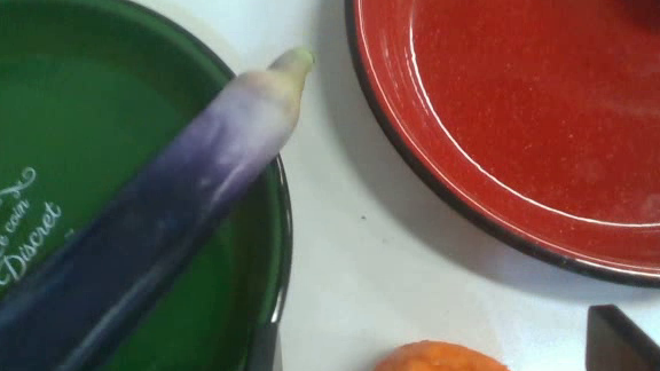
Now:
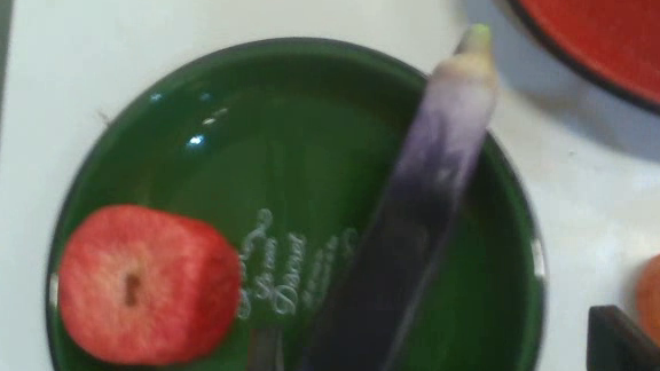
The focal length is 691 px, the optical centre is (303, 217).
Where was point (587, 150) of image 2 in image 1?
[379, 220]
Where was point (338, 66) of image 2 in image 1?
[158, 44]
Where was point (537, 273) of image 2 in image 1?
[270, 321]
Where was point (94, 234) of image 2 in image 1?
out of view
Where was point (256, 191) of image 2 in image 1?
[29, 145]
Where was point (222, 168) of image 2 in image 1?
[2, 109]
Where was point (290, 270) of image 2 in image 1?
[28, 241]
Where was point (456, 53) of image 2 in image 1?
[271, 67]
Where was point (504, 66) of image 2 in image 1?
[332, 111]
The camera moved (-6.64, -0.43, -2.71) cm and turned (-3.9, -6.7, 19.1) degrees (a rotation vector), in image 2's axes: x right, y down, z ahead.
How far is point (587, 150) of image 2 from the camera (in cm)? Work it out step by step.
In image 1: (379, 220)
Lens distortion: small
Corrected for the turn = (379, 220) rotated by (3.9, 6.7, -19.1) degrees = (450, 134)
Parallax in x = 450 − 587 = -137 px
Pixels from centre = 450 − 303 = 147 px
Depth = (focal length × move right − pixels from centre × move ahead) / parallax = (691 × (-6.64) − 147 × (-2.71)) / (-137) = (-4588.24 − (-398.37)) / (-137) = -4189.87 / (-137) = 30.6 cm
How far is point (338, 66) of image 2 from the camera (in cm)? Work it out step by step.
In image 1: (158, 44)
Lens distortion: small
Corrected for the turn = (158, 44) rotated by (3.9, 6.7, -19.1) degrees = (182, 42)
Parallax in x = 182 − 338 = -156 px
Pixels from centre = 182 − 303 = -121 px
Depth = (focal length × move right − pixels from centre × move ahead) / parallax = (691 × (-6.64) − (-121) × (-2.71)) / (-156) = (-4588.24 − 327.91) / (-156) = -4916.15 / (-156) = 31.5 cm
